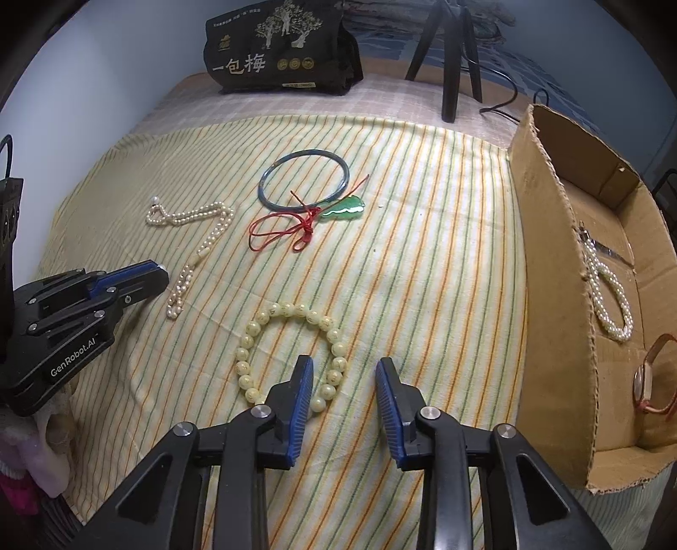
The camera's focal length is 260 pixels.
Operator: Is it more than 6 in from the camera to the spot at pixel (418, 462)? Reply YES or NO.
Robot: NO
Operator: The spot at pixel (149, 198) is how far from the camera? Tell me briefly.
Robot: 8 in.
Operator: From where this photo was taken, how far away is the spot at pixel (448, 83)? Tell me briefly.
Robot: It's about 8 in away.
Operator: Which one is deeper in the image, the spot at pixel (304, 284) or the spot at pixel (444, 430)? Tell me briefly.
Robot: the spot at pixel (304, 284)
Operator: how far between the spot at pixel (149, 198) and the spot at pixel (444, 430)
Tell me briefly.
Robot: Just about 11 in.
